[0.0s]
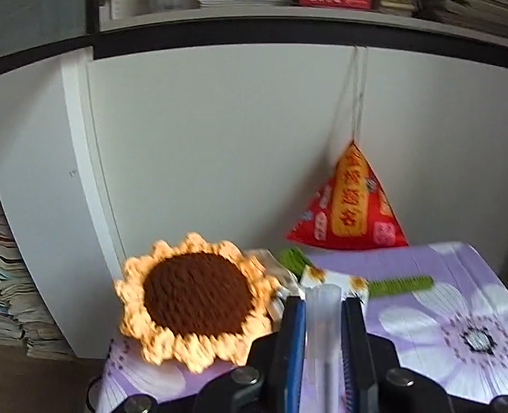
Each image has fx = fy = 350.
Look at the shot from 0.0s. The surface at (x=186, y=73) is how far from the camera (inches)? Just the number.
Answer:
23.5
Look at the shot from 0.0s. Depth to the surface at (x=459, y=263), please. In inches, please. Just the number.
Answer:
19.9
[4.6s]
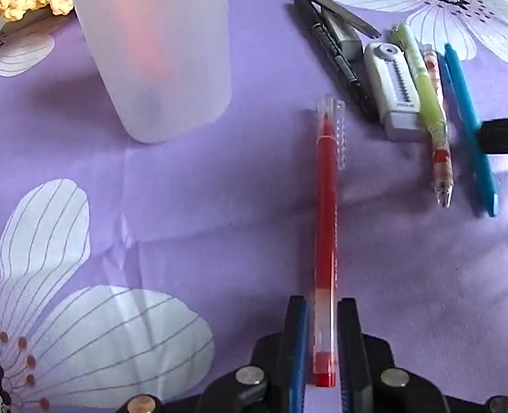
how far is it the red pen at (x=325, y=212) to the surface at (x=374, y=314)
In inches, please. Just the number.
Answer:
1.9
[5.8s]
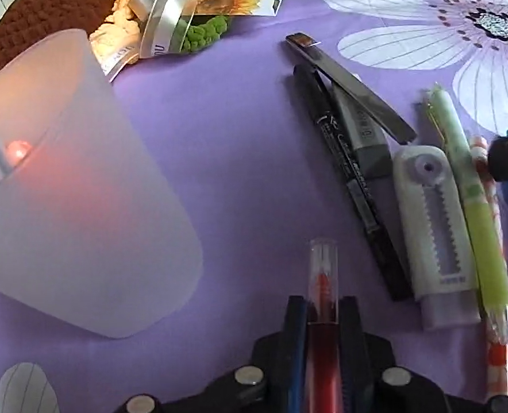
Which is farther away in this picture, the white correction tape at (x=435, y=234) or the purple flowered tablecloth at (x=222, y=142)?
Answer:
purple flowered tablecloth
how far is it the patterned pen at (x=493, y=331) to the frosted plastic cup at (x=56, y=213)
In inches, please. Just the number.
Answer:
5.3
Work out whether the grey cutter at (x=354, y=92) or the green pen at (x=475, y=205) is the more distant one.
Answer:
grey cutter
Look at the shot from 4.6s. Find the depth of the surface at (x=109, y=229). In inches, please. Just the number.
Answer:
6.3
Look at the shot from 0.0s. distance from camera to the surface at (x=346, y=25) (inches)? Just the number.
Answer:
22.7
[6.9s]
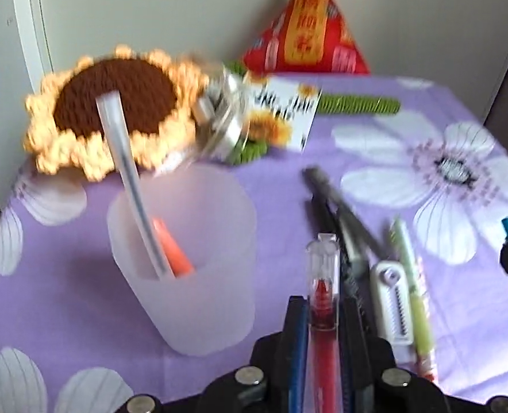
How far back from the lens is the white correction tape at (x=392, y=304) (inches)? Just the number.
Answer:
8.6
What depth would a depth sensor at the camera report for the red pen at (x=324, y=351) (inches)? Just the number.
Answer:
4.4
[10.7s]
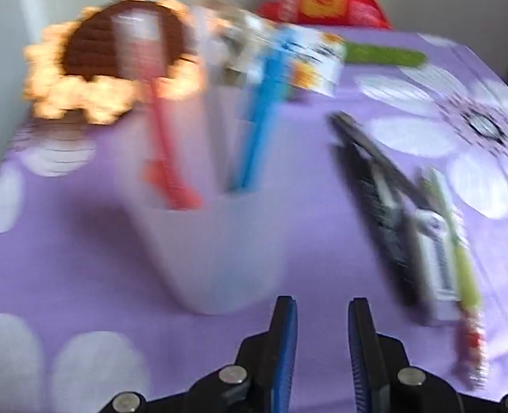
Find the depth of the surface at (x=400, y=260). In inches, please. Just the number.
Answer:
7.9
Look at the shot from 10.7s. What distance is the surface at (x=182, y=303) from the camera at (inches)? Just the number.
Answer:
7.6
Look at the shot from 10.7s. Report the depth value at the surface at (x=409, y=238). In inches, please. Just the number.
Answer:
8.3
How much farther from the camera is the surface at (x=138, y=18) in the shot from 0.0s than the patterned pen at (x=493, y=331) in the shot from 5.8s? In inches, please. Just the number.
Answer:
18.2
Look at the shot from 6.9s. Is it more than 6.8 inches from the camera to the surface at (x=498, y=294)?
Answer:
Yes.
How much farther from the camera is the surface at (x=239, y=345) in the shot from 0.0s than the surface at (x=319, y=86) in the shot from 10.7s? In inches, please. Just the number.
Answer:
3.1
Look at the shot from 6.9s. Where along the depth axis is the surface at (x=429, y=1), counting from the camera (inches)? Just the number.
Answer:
22.4
